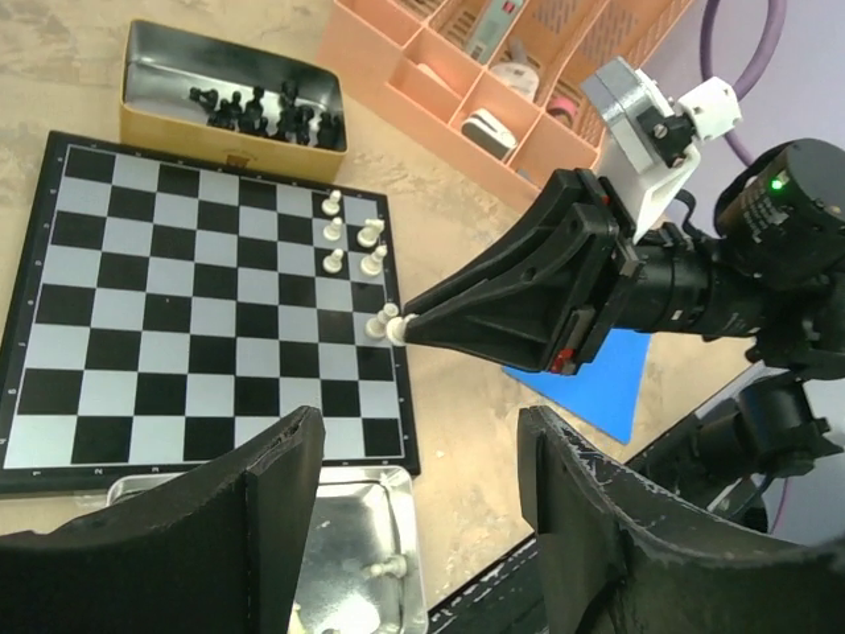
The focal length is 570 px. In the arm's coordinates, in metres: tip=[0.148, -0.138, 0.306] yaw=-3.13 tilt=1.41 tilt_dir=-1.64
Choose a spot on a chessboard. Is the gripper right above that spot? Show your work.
Chessboard: at (186, 324)
Spot straight below the gripper: (250, 574)
Gap right in the image: about -0.077 m
Gap up in the image: about 0.165 m
Image right, in the arm's axes = (cos(yaw), sin(yaw)) = (cos(-3.13), sin(-3.13)) = (-1.000, -0.012)
Image up, in the arm's axes = (-sin(yaw), cos(yaw)) = (0.012, -1.000)
Move = gap right * image right + gap up * image up = -0.077 * (-1.000, -0.012) + 0.165 * (0.012, -1.000) = (0.079, -0.164) m
New position = tip + move = (0.148, -0.138) + (0.079, -0.164) = (0.227, -0.302) m
Length of the move = sqrt(0.079^2 + (-0.164)^2) = 0.182 m
Lined up (within 0.02 m)? 0.182 >= 0.02, so no
